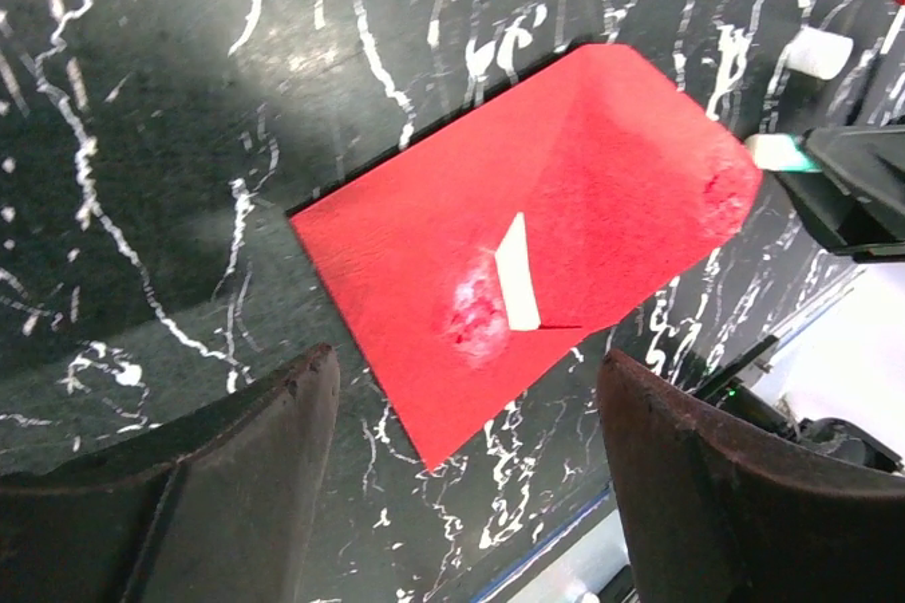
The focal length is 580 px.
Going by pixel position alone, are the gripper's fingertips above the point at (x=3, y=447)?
Yes.
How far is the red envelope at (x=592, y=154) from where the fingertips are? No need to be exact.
0.11 metres.
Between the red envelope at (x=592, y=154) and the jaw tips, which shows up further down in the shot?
The jaw tips.
